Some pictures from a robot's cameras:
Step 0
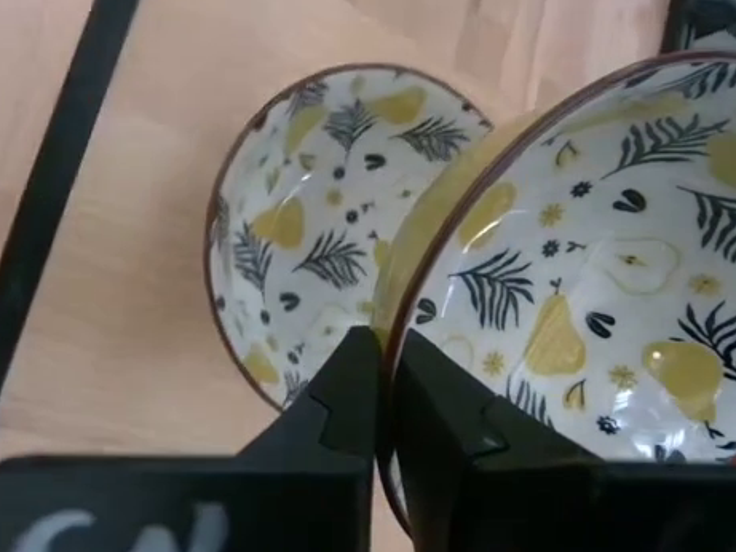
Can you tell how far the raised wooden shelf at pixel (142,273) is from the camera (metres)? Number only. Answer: 0.208
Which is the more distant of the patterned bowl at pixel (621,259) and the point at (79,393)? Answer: point at (79,393)
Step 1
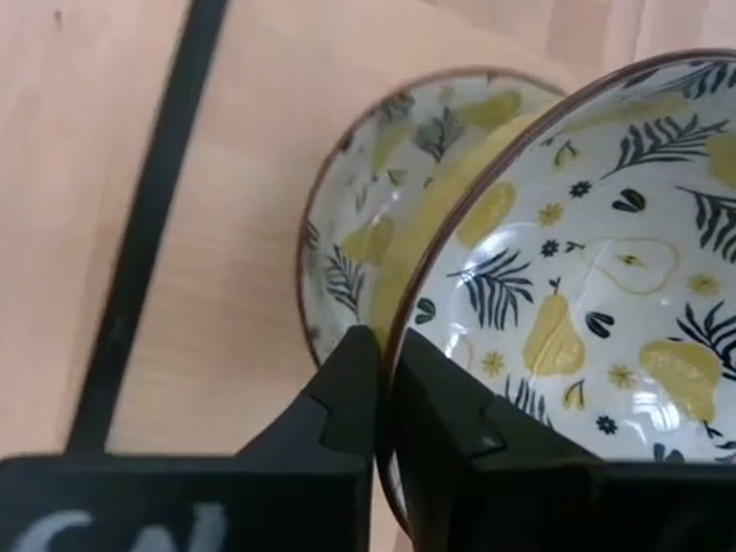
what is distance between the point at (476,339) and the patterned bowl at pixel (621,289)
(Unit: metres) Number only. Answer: 0.048
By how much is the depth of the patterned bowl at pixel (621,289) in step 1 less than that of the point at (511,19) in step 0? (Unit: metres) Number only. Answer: 0.321
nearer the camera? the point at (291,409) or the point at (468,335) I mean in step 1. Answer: point at (291,409)
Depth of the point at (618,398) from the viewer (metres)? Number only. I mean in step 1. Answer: 0.159
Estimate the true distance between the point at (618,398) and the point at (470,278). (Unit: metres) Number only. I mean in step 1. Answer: 0.062
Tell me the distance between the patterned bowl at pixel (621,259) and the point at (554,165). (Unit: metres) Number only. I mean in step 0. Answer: 0.042
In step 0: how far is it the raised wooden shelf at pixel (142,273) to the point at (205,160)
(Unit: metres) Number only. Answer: 0.055
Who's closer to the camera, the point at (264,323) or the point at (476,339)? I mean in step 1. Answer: point at (476,339)
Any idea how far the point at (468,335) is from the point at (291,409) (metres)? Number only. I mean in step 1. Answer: 0.088
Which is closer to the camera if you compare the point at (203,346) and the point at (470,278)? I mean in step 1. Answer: point at (470,278)
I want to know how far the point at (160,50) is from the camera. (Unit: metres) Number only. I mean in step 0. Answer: 0.209
